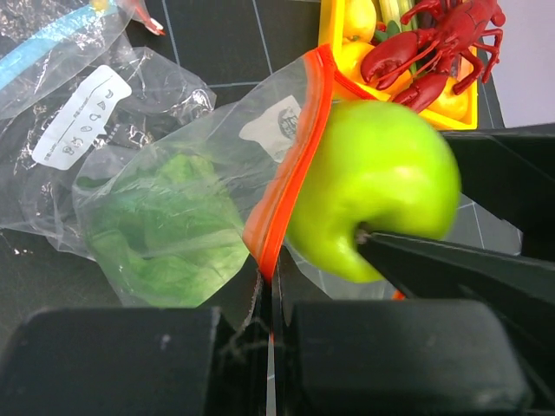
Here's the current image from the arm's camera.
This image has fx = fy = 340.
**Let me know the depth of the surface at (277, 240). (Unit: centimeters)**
11.1

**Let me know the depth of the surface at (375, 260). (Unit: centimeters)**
13.1

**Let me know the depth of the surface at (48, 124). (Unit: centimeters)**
28.8

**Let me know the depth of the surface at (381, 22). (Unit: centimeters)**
43.6

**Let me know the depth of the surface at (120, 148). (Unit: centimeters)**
31.3

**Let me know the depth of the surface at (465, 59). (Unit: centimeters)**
45.8

